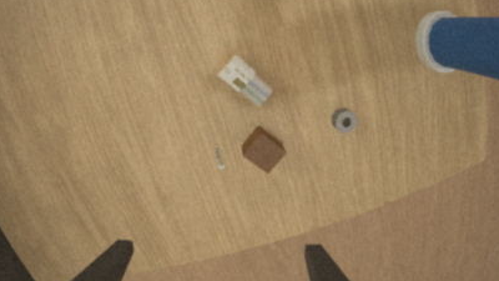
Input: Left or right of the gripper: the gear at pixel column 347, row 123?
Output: Easy: right.
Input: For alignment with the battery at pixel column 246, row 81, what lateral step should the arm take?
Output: Roughly 1.0 cm to the right for the battery at pixel column 246, row 81.
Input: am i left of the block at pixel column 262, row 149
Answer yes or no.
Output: Yes.
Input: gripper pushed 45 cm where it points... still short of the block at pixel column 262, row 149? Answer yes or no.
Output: No.
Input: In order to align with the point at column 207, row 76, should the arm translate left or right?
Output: Left, as far as I can tell.
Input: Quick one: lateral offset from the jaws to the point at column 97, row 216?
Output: 21.7 cm to the left, approximately.
